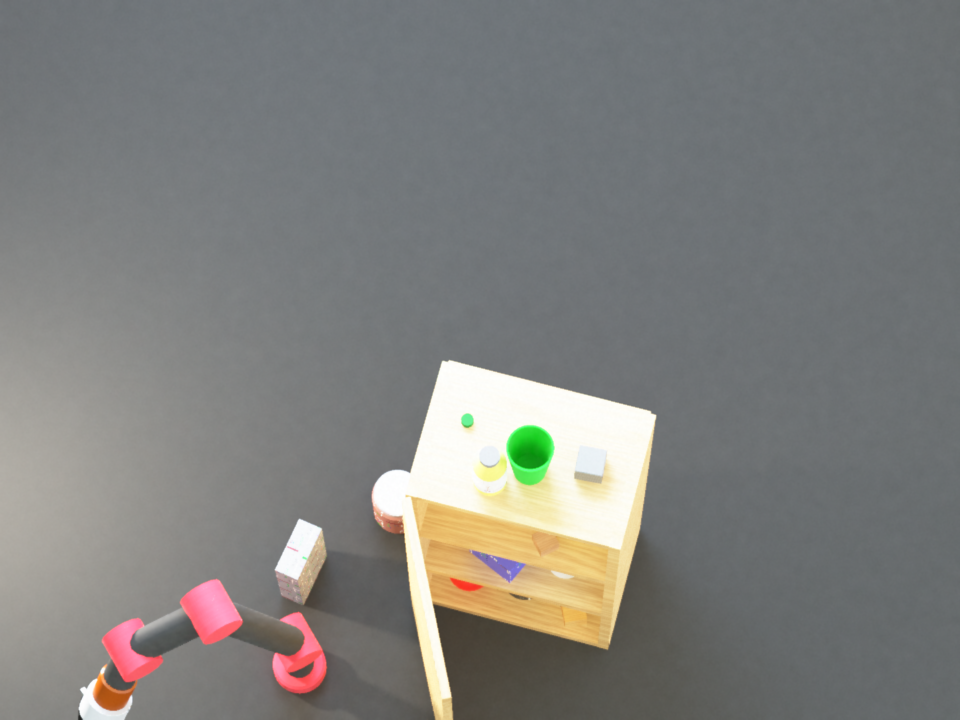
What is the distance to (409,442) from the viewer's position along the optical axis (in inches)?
223.41

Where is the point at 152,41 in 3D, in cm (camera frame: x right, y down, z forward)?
(-56.4, -54.8, 590.3)

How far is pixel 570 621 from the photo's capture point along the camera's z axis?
18.119ft

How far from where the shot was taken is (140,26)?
5.912 meters

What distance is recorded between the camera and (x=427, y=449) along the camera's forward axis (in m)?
5.018

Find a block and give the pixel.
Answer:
[590, 464]

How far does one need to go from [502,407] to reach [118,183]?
1081 mm

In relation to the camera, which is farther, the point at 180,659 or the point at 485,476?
the point at 180,659

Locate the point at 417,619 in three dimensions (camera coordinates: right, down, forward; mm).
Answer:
(-99, 411, 5429)

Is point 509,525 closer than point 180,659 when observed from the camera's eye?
Yes

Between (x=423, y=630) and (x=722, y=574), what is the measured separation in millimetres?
640

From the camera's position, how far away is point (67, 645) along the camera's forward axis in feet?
18.277

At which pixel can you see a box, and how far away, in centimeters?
[301, 562], 543.8 centimeters

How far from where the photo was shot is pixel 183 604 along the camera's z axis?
195.57 inches

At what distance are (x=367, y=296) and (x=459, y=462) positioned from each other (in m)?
0.802

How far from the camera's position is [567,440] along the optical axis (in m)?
5.022

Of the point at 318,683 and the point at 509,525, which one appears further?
the point at 318,683

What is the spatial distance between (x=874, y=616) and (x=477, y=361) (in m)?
0.780

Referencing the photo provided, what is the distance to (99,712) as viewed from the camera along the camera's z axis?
16.836 ft
